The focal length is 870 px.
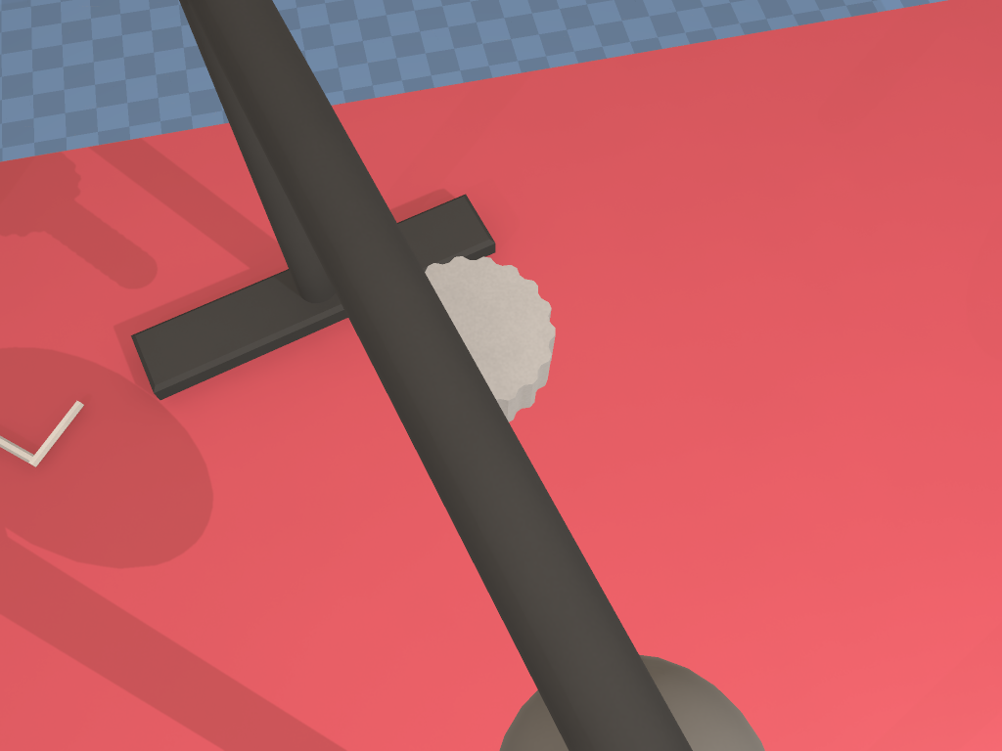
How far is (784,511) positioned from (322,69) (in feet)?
4.410

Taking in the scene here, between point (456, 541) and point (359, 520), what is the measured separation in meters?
0.040

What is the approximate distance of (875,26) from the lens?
0.460 meters

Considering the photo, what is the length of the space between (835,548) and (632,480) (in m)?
0.085

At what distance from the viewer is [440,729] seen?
319 millimetres

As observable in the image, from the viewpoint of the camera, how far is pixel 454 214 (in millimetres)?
395

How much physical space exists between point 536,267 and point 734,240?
0.094 meters

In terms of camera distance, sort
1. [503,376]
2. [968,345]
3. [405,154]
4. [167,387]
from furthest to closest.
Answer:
1. [405,154]
2. [968,345]
3. [167,387]
4. [503,376]

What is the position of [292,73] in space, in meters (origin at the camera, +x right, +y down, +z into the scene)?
(-0.043, -0.063, 0.180)

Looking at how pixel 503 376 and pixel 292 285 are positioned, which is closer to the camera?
pixel 503 376

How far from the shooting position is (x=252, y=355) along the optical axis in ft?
1.222

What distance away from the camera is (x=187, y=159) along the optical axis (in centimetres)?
41.9

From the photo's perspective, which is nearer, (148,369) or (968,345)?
(148,369)

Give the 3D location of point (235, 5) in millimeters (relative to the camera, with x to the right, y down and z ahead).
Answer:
(-57, -80, 187)

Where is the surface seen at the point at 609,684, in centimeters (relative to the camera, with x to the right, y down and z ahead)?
(1.7, 4.7, 13.3)

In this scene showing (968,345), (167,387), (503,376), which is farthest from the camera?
(968,345)

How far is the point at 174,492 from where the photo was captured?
0.354m

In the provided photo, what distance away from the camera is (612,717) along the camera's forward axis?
5.15 inches

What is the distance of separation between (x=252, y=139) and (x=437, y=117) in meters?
0.172

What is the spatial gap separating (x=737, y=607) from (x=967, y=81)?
0.303m

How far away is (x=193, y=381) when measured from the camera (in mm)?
367

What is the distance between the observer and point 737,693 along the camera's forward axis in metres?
0.326

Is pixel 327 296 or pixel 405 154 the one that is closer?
pixel 327 296
